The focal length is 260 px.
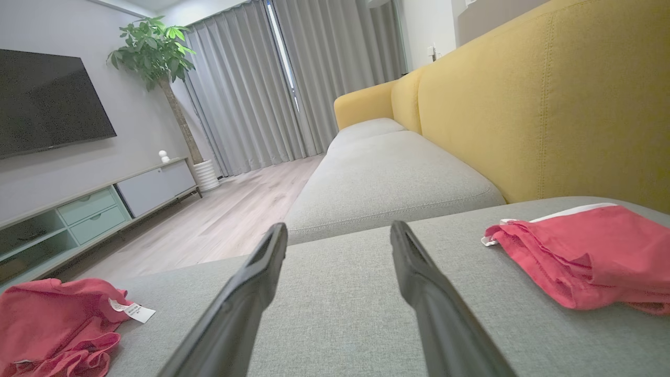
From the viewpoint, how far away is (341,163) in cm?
102.1

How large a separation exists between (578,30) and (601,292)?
1.502ft

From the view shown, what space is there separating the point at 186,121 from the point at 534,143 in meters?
3.822

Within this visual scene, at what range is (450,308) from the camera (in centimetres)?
6.9

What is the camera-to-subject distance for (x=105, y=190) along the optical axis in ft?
6.304

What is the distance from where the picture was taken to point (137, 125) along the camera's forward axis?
2.661 metres

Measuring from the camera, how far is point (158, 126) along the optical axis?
9.623 ft

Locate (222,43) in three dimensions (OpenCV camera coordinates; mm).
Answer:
(-1452, -2134, 3259)

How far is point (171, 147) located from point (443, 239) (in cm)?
350.2

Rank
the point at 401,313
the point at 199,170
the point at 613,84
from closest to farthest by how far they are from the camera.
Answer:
the point at 401,313 < the point at 613,84 < the point at 199,170

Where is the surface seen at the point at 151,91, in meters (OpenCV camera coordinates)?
(-2.119, -1.352, 2.905)

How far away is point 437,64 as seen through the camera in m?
1.121

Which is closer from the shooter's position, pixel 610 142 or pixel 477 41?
pixel 610 142

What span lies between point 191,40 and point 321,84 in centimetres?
176.9

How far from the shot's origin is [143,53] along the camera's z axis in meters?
2.605

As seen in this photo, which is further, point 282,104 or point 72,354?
point 282,104

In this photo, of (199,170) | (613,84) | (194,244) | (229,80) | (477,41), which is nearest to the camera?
(613,84)

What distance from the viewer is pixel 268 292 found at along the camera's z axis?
3.14 inches

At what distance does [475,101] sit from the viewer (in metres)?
0.688

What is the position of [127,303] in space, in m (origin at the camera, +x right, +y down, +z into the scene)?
(-0.305, 0.138, 0.370)

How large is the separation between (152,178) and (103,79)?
110.9cm

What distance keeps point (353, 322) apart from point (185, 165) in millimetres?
3041

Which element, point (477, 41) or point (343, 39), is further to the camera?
point (343, 39)
